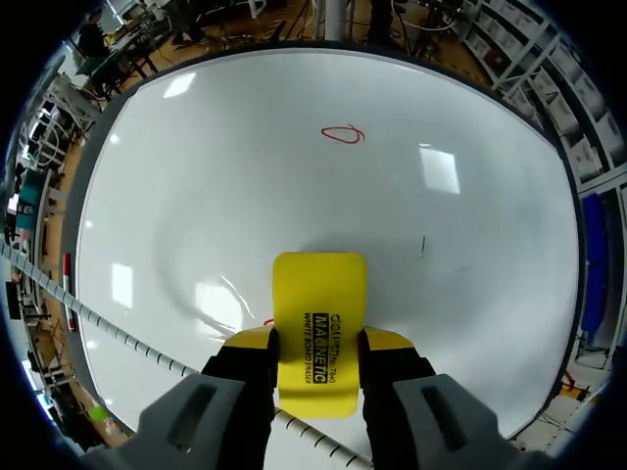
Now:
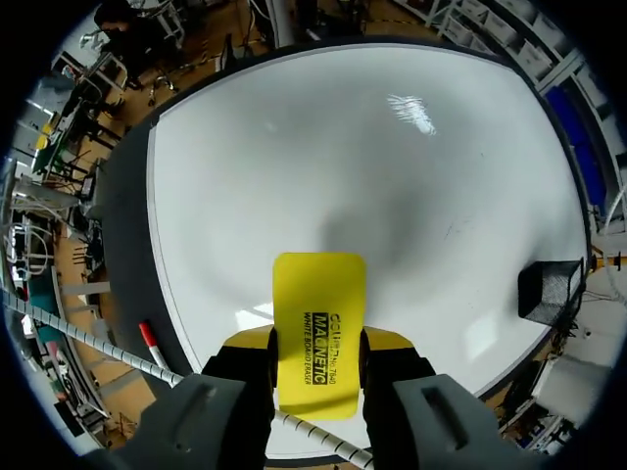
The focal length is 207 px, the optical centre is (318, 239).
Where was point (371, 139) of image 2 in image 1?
[235, 170]
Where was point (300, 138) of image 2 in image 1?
[179, 151]
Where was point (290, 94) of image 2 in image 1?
[208, 98]
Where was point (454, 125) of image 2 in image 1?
[394, 182]
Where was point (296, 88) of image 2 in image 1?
[218, 91]
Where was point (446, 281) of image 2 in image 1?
hidden
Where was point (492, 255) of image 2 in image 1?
hidden
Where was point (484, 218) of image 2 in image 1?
hidden
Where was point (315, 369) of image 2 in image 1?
moved
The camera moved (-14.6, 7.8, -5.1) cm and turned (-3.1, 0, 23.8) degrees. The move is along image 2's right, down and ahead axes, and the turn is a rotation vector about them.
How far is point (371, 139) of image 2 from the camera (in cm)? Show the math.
In image 1: (235, 170)
Lens distortion: too large to triangulate
Depth ≈ 20.3 cm
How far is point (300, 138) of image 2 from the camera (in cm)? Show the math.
In image 1: (179, 151)
Lens distortion: too large to triangulate
Depth ≈ 20.6 cm
